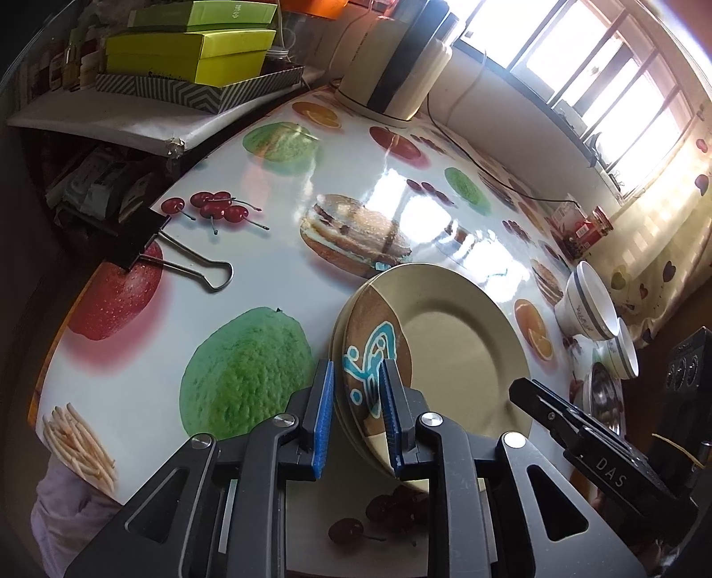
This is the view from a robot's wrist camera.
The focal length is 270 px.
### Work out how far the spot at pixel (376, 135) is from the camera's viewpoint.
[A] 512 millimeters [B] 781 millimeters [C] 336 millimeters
[C] 336 millimeters

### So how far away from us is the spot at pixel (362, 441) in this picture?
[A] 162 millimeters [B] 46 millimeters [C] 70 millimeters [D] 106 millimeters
[D] 106 millimeters

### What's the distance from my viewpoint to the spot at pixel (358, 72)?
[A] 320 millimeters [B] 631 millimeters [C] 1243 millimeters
[A] 320 millimeters

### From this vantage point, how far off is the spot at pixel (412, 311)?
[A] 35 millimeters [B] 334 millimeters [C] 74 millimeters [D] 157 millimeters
[D] 157 millimeters

